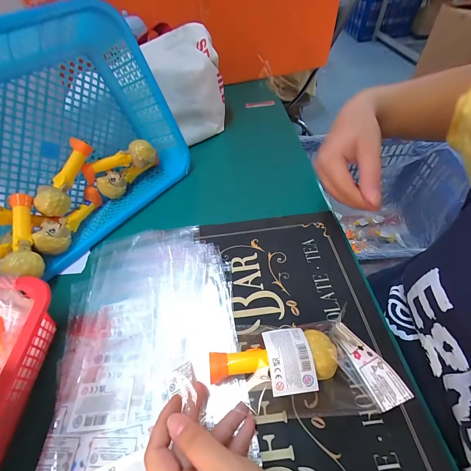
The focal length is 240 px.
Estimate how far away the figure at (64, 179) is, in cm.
36.0
